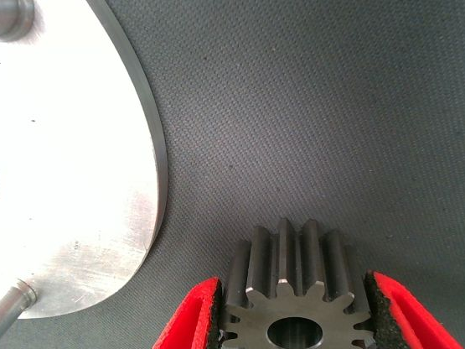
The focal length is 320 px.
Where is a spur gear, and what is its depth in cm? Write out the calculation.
Pixel: (271, 305)
Opposite edges: (225, 294), (365, 298)
Size in the image = sqrt((365 - 225)^2 + (298 - 294)^2) = 140 px
Real size ≈ 3.6 cm
Distance from the camera = focal length * real size / size in the image = 320 * 3.6 / 140 = 8.2 cm
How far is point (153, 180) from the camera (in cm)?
8.2
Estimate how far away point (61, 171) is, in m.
0.082
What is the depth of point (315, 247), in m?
0.085
